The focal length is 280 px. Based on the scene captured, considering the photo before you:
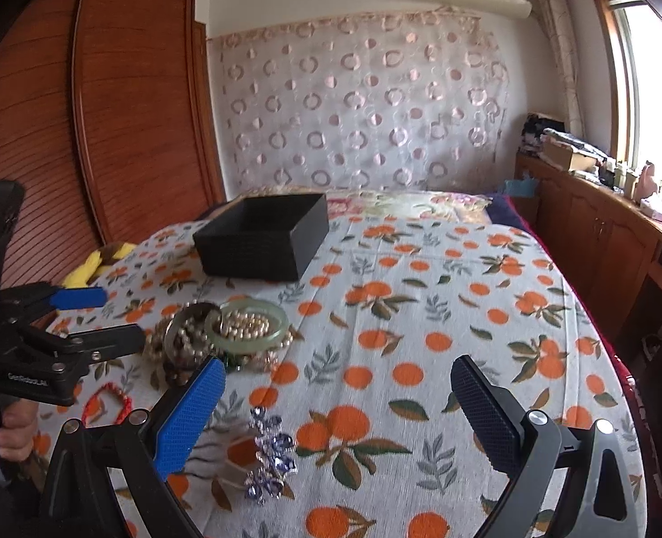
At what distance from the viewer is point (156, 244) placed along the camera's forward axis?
44.1cm

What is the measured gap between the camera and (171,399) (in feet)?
0.24

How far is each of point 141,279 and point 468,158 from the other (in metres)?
2.18

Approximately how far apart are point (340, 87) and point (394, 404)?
2.18 metres

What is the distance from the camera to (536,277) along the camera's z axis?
25.0 cm

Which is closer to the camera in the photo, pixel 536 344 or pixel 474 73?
pixel 536 344

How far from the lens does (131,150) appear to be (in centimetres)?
81.4

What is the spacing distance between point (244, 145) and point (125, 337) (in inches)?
93.81

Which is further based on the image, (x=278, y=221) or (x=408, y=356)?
(x=278, y=221)

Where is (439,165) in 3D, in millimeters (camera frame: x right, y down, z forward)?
(839, -818, 1930)

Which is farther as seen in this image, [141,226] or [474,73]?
[474,73]

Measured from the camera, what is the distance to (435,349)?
0.629 ft

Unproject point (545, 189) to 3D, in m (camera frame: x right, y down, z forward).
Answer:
(1.392, -0.545, 1.357)

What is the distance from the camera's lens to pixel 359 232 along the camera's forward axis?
0.38 meters

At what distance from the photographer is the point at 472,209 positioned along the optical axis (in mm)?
1178

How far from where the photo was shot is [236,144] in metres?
2.14
